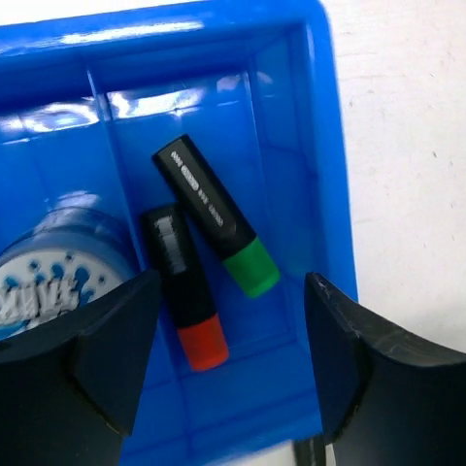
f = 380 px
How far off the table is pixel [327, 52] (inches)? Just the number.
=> 3.3
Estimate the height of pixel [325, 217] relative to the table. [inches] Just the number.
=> 3.2
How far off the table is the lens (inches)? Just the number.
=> 9.0
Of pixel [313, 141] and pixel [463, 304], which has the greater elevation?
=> pixel [313, 141]
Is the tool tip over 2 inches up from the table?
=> Yes.
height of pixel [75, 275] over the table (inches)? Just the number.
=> 3.0
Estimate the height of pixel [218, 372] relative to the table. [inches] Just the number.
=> 1.0
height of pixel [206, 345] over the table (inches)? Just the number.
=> 1.1
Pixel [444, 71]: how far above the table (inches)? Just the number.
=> 0.0
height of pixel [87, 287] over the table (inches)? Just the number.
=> 3.0
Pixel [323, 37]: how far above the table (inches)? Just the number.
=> 3.3
